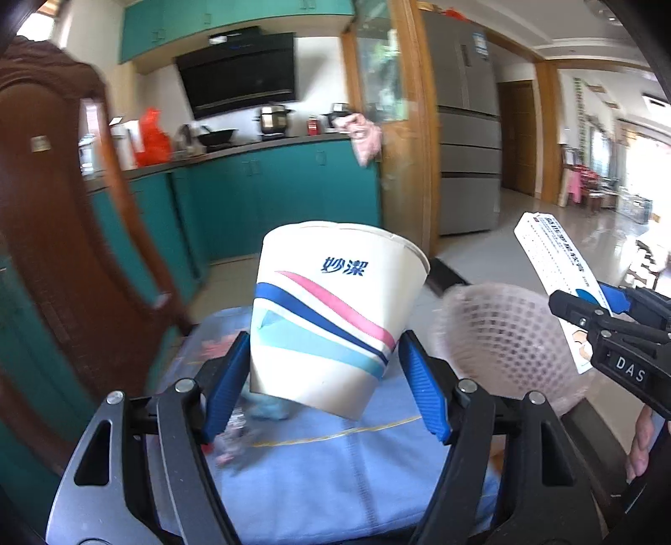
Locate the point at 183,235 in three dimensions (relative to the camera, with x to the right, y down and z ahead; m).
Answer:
(-0.777, -0.191, 1.258)

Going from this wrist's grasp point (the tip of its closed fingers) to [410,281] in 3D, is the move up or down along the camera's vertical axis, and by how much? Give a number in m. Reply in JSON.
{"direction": "up", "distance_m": 0.030}

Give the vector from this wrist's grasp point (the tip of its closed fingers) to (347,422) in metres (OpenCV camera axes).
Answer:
(0.027, 0.148, 0.142)

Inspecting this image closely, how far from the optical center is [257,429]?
10.74 inches

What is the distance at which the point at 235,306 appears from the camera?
126.5cm

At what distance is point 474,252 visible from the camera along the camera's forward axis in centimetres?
159.2

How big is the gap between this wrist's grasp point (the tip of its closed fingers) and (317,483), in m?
0.204

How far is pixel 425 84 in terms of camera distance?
3.003 ft

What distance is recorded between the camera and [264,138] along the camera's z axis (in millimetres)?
1597

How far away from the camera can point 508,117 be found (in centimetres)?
305.7

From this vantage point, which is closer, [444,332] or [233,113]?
[444,332]

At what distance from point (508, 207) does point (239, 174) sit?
2.978m

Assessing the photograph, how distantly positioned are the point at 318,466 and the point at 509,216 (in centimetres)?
296.3

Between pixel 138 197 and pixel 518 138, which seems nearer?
pixel 138 197

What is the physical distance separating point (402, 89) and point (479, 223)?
1.251 meters

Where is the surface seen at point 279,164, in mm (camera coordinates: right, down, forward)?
(-286, -671, 1515)

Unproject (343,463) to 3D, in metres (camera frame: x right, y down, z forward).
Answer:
(0.020, 0.210, 0.224)

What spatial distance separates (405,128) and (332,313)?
1402 mm

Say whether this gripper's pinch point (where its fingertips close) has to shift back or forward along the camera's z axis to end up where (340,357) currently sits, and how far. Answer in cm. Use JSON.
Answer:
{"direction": "back", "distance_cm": 3.9}

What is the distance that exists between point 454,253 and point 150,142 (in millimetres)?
1920

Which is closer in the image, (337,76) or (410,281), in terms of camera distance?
(410,281)

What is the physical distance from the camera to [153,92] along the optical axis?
1.430 metres

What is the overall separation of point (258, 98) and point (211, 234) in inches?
43.98

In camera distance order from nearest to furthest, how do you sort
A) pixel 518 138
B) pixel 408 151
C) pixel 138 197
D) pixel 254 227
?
pixel 138 197, pixel 408 151, pixel 254 227, pixel 518 138

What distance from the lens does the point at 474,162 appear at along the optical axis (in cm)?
155.4

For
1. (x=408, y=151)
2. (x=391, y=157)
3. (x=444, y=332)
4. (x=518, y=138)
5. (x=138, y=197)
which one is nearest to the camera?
(x=444, y=332)

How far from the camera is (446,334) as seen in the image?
34.8 centimetres
